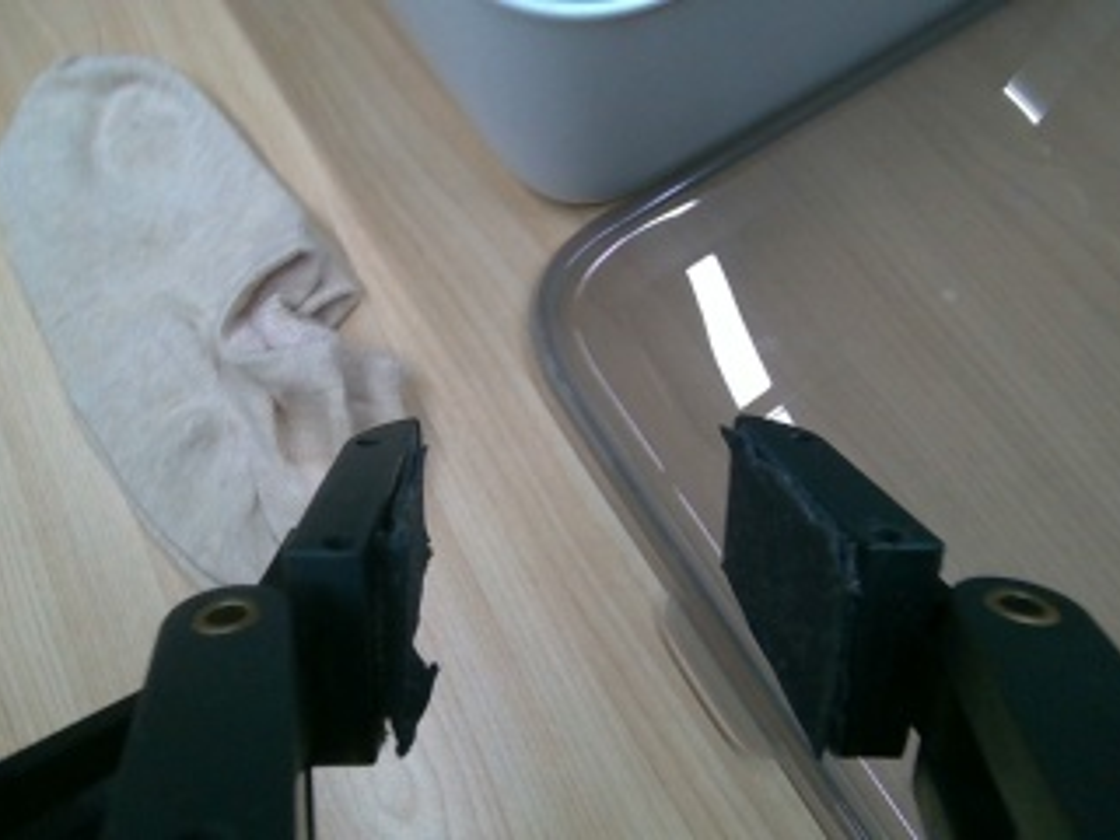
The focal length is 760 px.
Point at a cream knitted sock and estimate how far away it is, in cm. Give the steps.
Location: (187, 288)
Endpoints: (65, 381), (306, 225)
Apparent span = sqrt((306 - 65)**2 + (381 - 225)**2) = 287 px
Physical span ~ 8.4 cm
Depth = focal length * physical span / apparent span = 760 * 8.4 / 287 = 22.2 cm
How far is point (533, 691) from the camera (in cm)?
18.6
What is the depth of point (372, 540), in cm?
7.4
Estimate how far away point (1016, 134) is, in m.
0.214
